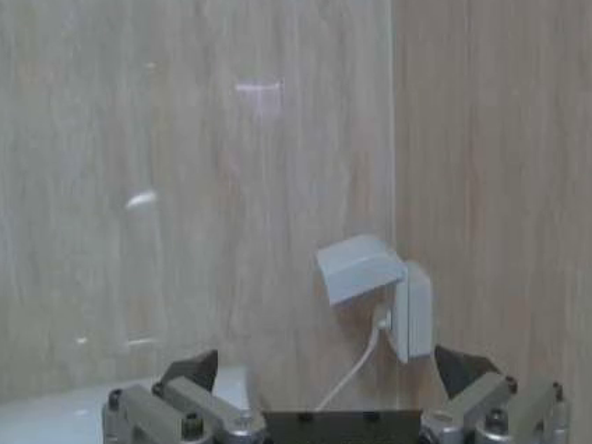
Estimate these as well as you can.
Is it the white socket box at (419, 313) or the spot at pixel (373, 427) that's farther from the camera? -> the white socket box at (419, 313)
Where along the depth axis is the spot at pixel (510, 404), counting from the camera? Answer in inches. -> 5.8 inches
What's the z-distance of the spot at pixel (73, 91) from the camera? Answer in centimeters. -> 68.5 centimeters
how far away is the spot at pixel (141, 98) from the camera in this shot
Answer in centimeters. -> 69.8 centimeters
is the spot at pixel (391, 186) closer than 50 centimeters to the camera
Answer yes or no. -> no
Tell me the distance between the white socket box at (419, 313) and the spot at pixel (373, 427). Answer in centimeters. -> 51.1 centimeters
